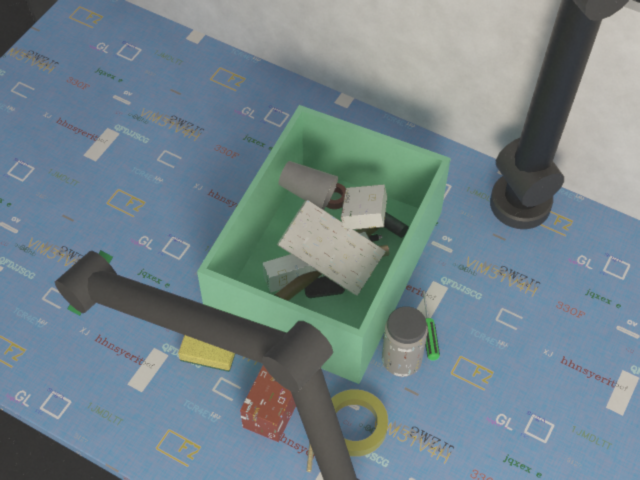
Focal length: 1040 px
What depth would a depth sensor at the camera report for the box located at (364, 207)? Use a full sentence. The box located at (364, 207) is at a depth of 1.83 m.
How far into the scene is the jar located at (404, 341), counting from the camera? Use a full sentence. The camera is separated from the jar located at (404, 341) by 1.71 m.
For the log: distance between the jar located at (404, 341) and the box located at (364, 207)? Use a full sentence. Going straight from the jar located at (404, 341) to the box located at (364, 207) covers 0.26 m.
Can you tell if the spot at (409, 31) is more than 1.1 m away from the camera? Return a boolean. True
